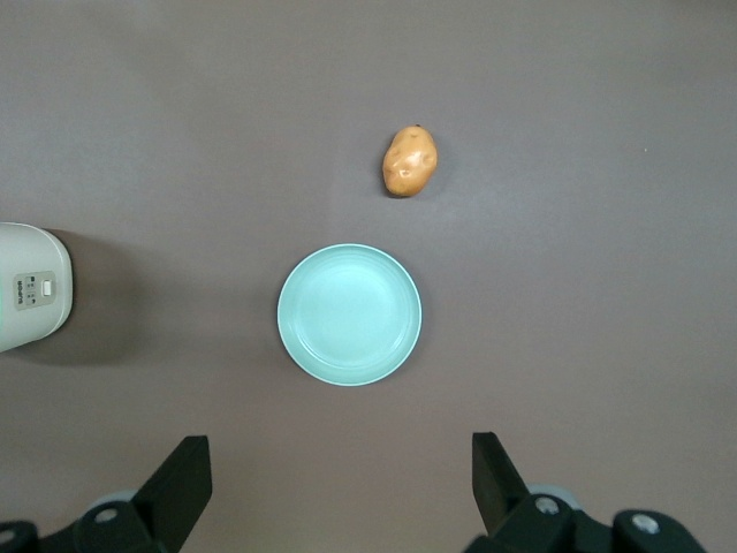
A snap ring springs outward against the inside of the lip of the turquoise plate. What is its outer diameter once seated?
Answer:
18.3 centimetres
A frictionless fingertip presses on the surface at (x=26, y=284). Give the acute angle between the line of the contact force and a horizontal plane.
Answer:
3 deg
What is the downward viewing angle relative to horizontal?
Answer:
85 deg
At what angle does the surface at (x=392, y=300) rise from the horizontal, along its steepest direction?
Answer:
6 deg
